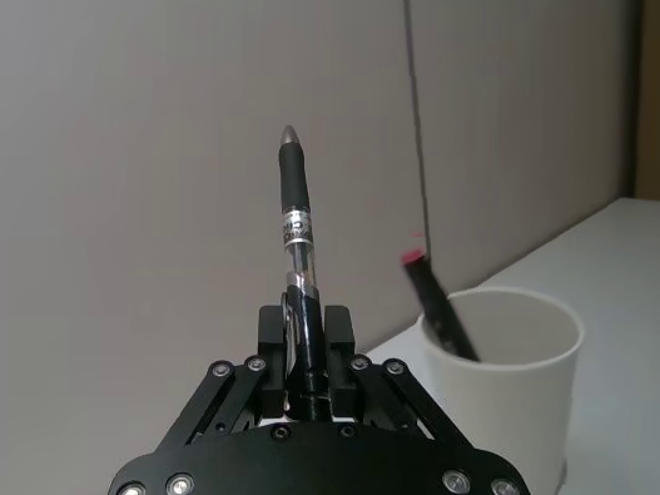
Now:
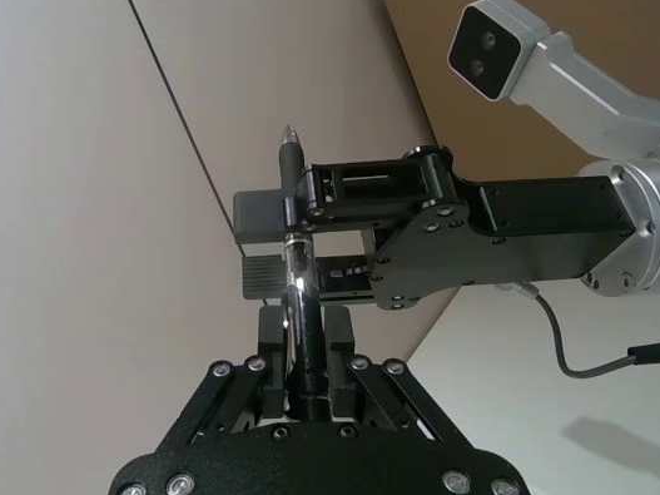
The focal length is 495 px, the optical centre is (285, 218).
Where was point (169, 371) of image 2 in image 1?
[320, 173]
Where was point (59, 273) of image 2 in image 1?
[254, 43]
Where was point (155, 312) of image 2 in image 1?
[323, 114]
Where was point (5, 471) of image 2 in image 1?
[178, 200]
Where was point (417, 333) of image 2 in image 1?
[541, 236]
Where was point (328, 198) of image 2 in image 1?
moved
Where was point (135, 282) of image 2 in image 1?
[314, 78]
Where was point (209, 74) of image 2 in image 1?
out of view
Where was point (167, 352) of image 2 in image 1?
[323, 155]
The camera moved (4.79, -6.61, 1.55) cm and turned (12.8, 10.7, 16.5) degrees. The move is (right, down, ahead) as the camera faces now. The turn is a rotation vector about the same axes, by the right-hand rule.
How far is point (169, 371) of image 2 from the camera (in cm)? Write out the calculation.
In image 1: (320, 173)
Lens distortion: small
Without the rotation = (320, 173) rotated by (-12.8, -10.7, -16.5) degrees = (230, 288)
Disparity in y = 288 - 371 = -83 px
Pixels from centre = 288 - 218 = 70 px
Depth = (focal length * move down - pixels from centre * move ahead) / disparity = (495 * (-6.61) - 70 * 1.55) / (-83) = (-3271.95 - 108.5) / (-83) = -3380.45 / (-83) = 40.7 cm
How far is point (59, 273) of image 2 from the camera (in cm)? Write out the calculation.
In image 1: (254, 43)
Lens distortion: small
Without the rotation = (254, 43) rotated by (-12.8, -10.7, -16.5) degrees = (131, 184)
Disparity in y = 184 - 273 = -89 px
Pixels from centre = 184 - 218 = -34 px
Depth = (focal length * move down - pixels from centre * move ahead) / disparity = (495 * (-6.61) - (-34) * 1.55) / (-89) = (-3271.95 - (-52.7)) / (-89) = -3219.25 / (-89) = 36.2 cm
